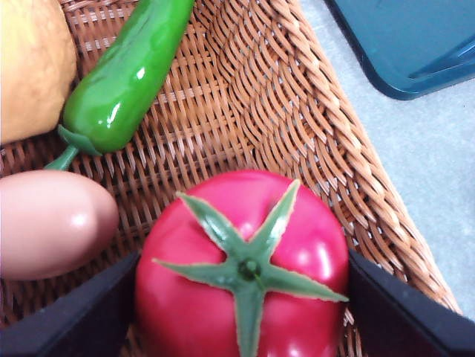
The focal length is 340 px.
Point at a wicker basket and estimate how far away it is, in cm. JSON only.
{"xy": [251, 97], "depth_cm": 18.8}
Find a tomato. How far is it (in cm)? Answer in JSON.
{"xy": [187, 319], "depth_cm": 8.9}
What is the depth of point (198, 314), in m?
0.09
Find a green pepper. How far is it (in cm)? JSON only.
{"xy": [106, 108], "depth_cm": 15.6}
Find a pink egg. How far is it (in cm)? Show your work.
Pixel: (60, 217)
Endpoints: (59, 171), (59, 274)
Size in the image = 274 - 171 = 103 px
Physical size ~ 4.1 cm
Distance = focal length * physical size / size in the image = 340 * 4.1 / 103 = 13.5 cm
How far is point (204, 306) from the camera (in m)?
0.09
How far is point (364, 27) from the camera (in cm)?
24.1
